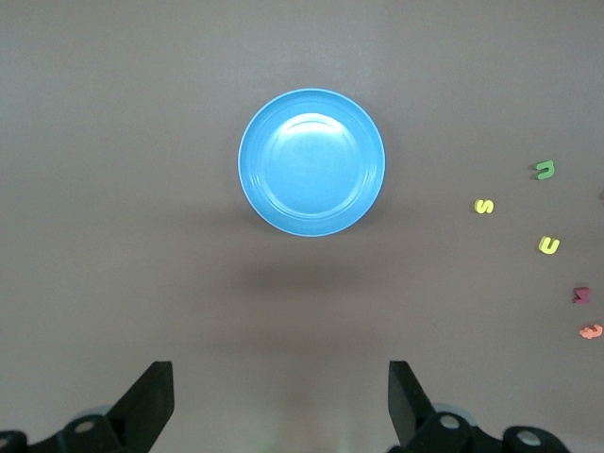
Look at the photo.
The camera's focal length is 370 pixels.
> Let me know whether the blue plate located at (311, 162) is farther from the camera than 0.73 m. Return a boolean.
False
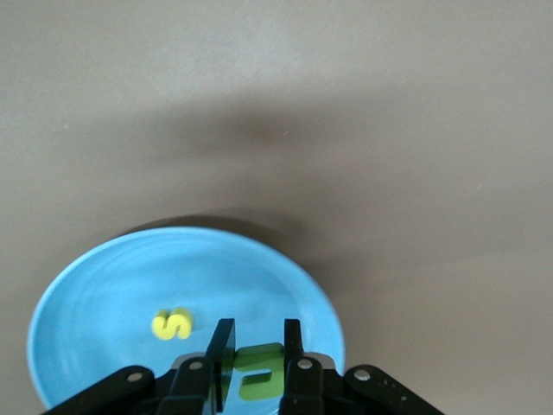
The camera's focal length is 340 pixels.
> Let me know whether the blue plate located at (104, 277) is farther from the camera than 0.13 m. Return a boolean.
True
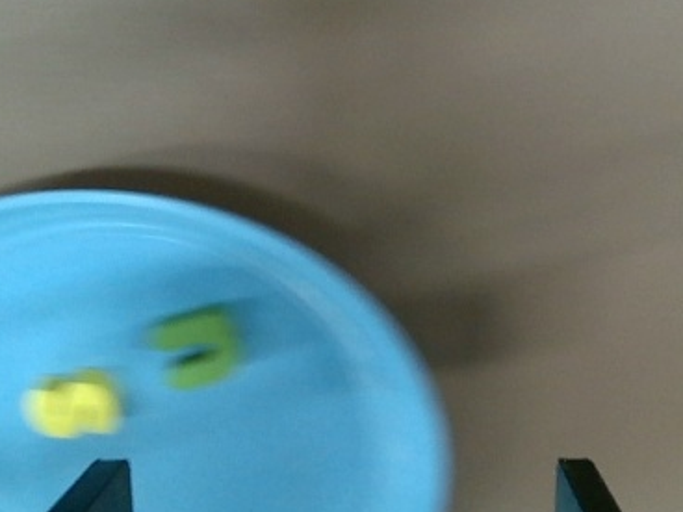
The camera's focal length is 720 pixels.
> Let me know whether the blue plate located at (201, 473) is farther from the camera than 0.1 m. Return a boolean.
True
